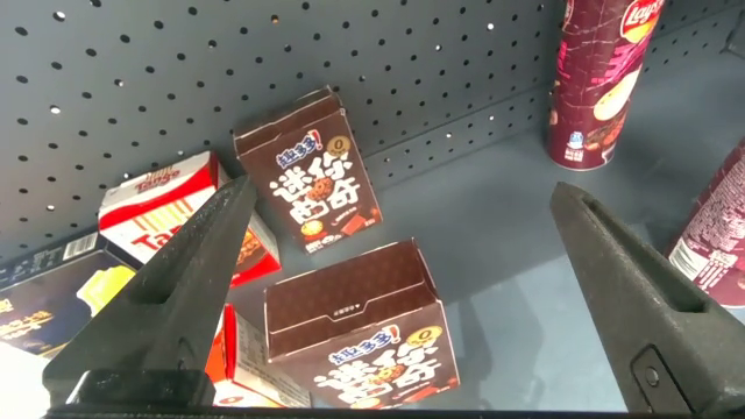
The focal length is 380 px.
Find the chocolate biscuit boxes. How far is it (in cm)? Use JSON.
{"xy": [350, 332], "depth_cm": 18.6}
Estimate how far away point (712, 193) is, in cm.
25.2
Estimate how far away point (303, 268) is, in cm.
40.1
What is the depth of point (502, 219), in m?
0.386
